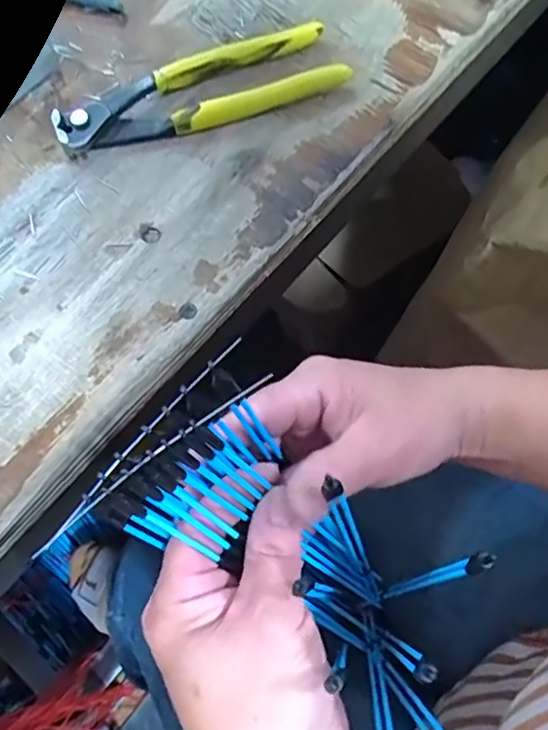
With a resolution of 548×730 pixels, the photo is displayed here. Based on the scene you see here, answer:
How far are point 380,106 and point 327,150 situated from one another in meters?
0.044

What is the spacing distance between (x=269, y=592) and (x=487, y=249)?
1.176ft

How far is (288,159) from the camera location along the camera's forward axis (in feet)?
1.049

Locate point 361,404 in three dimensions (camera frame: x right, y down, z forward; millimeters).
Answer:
(37, 17, 248)

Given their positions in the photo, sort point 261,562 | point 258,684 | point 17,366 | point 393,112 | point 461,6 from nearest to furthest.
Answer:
point 258,684, point 261,562, point 17,366, point 393,112, point 461,6

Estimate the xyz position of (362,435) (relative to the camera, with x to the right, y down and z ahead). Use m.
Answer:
(0.037, 0.029, 0.242)

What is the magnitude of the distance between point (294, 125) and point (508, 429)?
0.666ft

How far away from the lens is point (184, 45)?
1.171 feet

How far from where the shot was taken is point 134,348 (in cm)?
27.7

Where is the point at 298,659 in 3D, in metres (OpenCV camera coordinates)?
(0.008, 0.099, 0.196)

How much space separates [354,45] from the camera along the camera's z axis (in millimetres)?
358

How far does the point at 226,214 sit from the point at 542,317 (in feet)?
1.111

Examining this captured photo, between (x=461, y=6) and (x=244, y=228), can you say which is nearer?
(x=244, y=228)

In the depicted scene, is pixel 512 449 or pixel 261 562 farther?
pixel 512 449

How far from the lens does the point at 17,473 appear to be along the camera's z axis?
0.836 feet

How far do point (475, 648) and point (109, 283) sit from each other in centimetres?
28.6

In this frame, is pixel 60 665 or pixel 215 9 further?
pixel 60 665

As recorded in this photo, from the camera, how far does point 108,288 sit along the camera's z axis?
29.2cm

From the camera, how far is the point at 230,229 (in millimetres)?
303

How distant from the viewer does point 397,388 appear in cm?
26.1

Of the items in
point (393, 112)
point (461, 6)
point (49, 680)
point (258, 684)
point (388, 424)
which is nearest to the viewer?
point (258, 684)

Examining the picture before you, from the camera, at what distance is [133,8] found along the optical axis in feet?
1.224

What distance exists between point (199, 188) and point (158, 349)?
3.87 inches
